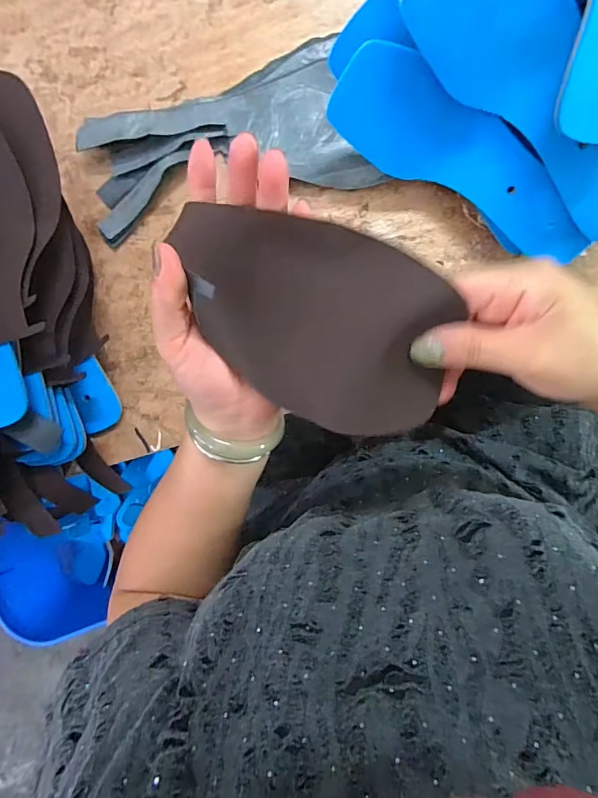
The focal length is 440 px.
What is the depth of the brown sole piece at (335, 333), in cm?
25.2
